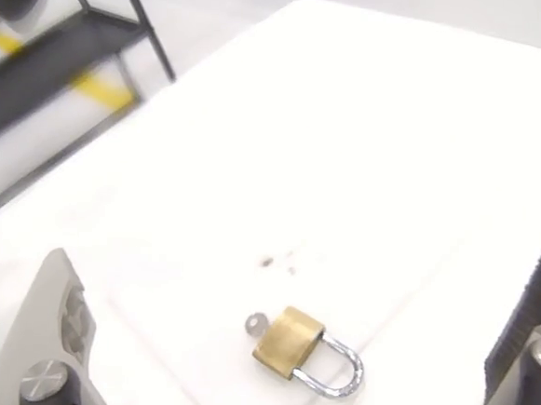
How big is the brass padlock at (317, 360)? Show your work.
True size ≈ 9.6 cm
Endpoints: (250, 318), (358, 385)
Apparent size = √((358 - 250)² + (385 - 318)²) = 127 px
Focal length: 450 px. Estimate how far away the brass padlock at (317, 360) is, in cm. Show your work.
Distance = focal length · true size / apparent size = 450 · 9.6 / 127 = 34.0 cm
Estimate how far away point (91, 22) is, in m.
1.20
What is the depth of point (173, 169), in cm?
47.4
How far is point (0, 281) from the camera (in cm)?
42.1
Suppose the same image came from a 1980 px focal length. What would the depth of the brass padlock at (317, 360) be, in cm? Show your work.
Distance = focal length · true size / apparent size = 1980 · 9.6 / 127 = 149.7 cm
